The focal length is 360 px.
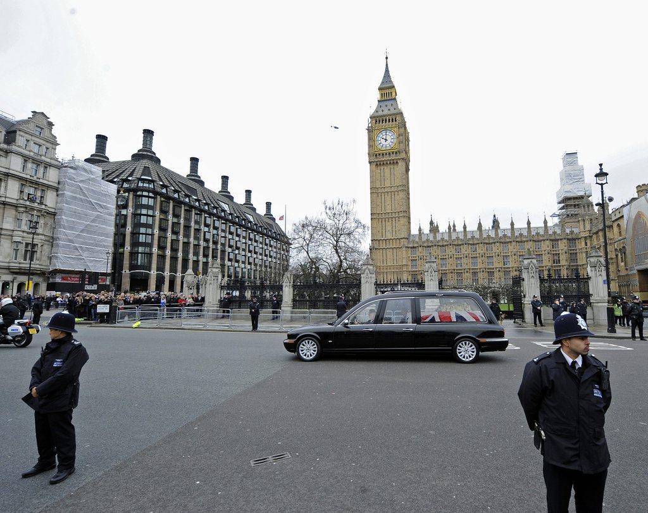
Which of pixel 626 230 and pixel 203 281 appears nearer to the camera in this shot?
pixel 203 281

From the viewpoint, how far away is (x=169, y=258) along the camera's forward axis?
197 feet

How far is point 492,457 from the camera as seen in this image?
3.69m

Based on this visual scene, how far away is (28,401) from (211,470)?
5.79ft

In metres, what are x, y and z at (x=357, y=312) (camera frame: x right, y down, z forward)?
(0.84, 1.41, 9.06)

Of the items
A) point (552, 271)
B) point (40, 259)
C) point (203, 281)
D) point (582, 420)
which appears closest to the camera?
point (582, 420)

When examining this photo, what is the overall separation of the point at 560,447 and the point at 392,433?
244 cm

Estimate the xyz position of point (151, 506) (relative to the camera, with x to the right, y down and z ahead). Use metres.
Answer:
(-1.38, 2.01, 2.88)

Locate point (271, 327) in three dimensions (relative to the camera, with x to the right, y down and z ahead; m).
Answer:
(-2.65, 3.59, 18.20)

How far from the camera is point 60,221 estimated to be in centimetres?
4309

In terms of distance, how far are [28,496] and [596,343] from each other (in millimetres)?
15180

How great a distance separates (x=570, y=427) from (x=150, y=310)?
68.4ft

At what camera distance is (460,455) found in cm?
372

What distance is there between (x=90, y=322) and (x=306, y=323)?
1264 centimetres

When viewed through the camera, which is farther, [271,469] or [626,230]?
[626,230]

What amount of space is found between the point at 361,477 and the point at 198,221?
7007 centimetres

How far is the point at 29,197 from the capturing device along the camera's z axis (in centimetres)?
4053

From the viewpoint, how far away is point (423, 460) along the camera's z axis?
3.61m

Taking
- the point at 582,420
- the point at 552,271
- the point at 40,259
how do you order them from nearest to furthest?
1. the point at 582,420
2. the point at 40,259
3. the point at 552,271

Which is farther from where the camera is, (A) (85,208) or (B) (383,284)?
(A) (85,208)

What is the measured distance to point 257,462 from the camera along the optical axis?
11.8 ft

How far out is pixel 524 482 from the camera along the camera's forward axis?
126 inches

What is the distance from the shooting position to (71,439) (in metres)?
3.36
